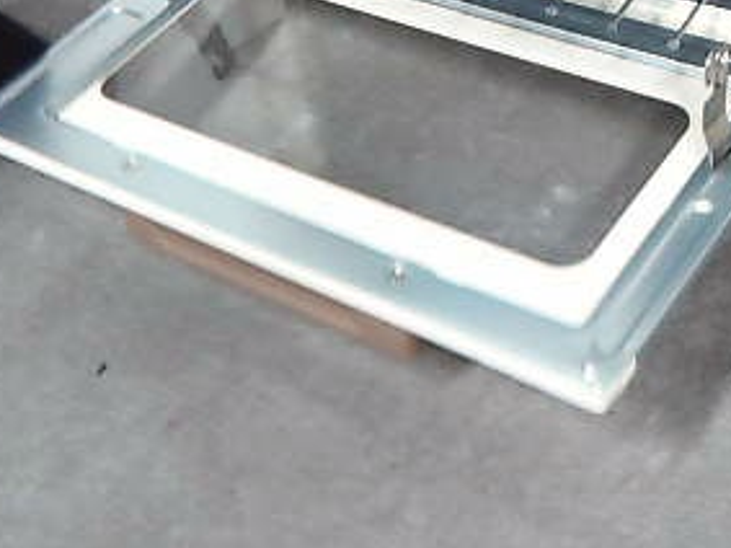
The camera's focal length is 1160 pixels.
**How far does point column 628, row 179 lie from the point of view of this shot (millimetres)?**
450 mm

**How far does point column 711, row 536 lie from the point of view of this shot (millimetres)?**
352 mm

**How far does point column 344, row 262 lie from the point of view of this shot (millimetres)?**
383 mm

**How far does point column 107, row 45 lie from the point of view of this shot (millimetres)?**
501 mm

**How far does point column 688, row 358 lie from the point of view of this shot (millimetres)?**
393 mm

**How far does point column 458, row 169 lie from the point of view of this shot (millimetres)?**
476 mm

